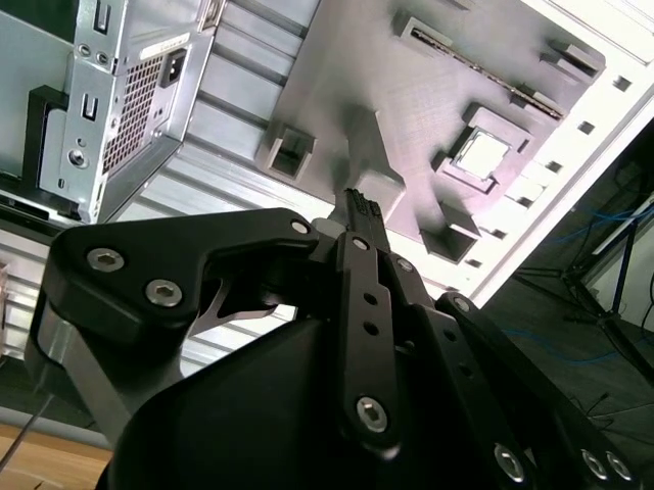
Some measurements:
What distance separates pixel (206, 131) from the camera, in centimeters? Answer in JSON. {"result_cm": 35.1}
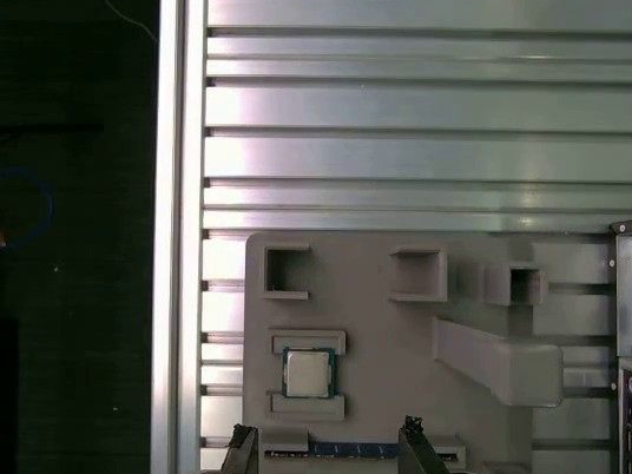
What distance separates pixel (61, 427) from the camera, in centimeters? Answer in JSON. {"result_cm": 114.8}
